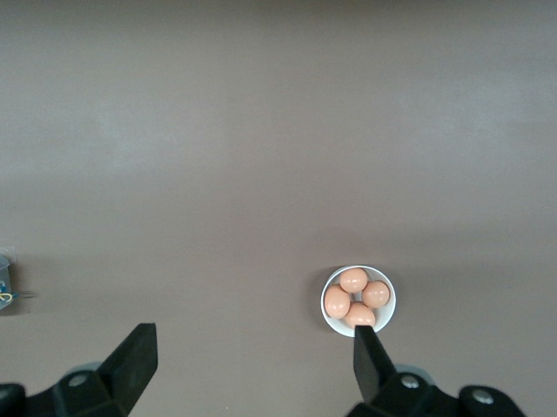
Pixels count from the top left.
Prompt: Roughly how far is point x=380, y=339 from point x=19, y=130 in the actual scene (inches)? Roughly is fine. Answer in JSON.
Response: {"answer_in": 27}

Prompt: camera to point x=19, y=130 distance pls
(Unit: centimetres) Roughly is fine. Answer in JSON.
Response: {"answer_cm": 54}

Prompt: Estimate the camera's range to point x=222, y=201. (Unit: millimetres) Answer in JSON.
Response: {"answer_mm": 555}

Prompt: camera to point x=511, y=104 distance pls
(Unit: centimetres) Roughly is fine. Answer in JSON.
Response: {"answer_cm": 53}

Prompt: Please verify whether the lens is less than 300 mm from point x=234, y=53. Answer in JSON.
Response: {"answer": false}

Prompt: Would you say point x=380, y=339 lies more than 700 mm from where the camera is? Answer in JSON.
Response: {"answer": false}

